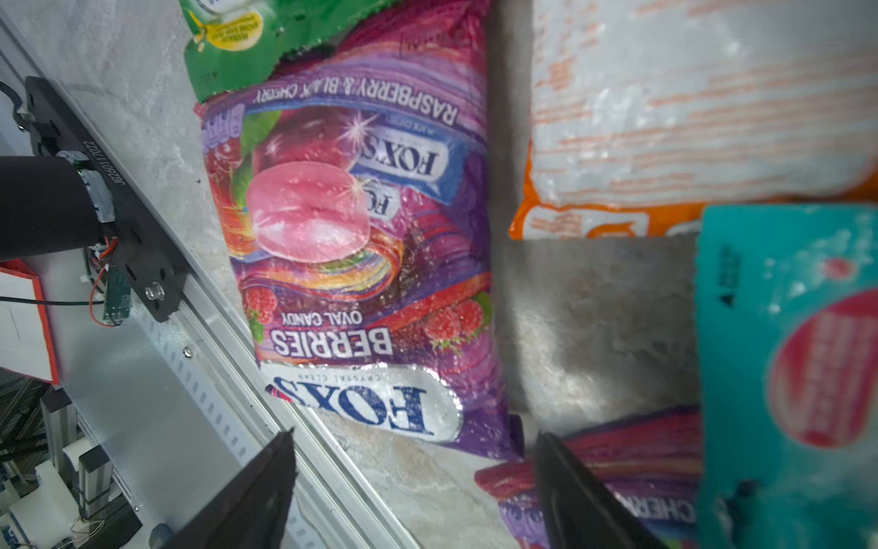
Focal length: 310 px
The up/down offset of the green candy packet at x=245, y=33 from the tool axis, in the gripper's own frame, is 11.2 centimetres up.
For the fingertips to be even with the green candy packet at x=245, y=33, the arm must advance 8.5 centimetres.
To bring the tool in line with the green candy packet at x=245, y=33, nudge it left.
